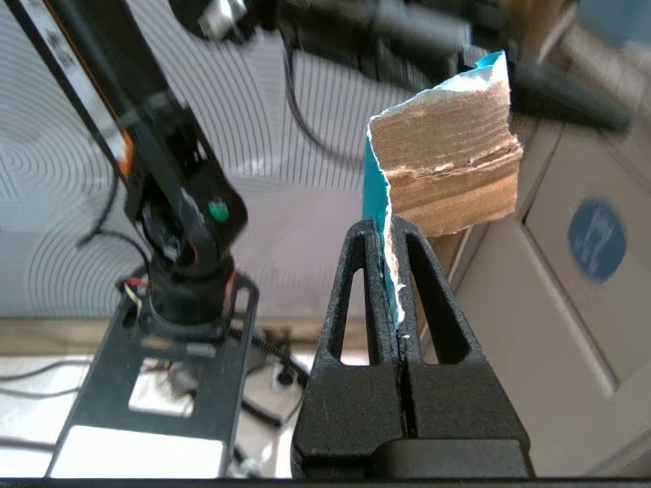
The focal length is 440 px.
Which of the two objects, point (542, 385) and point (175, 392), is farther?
point (542, 385)

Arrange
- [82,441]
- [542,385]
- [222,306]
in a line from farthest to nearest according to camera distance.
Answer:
[542,385] → [222,306] → [82,441]

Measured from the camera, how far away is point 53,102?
0.706 metres

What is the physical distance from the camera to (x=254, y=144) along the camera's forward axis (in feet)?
2.475

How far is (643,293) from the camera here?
46.5 centimetres

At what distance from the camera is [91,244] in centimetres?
91.5

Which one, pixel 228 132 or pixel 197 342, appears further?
pixel 228 132

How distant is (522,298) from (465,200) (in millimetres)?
596

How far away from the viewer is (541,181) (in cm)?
65.0

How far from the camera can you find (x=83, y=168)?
791mm

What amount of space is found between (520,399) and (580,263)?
243mm

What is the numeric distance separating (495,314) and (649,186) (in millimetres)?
363

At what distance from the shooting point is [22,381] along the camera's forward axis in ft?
3.478

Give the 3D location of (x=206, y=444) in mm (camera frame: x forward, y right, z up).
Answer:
(440, -119, -200)

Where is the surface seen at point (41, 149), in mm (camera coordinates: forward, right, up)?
(759, -481, 161)

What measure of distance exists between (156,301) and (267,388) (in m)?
0.639

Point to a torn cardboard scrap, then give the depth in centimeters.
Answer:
(445,176), 14.4 centimeters

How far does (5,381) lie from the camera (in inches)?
41.58
